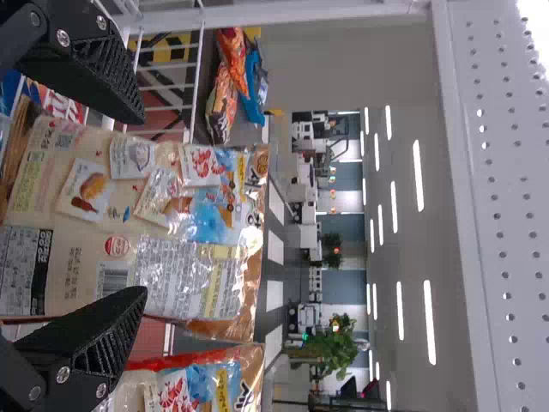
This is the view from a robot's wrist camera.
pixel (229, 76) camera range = 1.22m.
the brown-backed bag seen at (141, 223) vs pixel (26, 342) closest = Pixel (26, 342).
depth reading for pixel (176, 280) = 0.24m.
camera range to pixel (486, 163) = 0.29m.
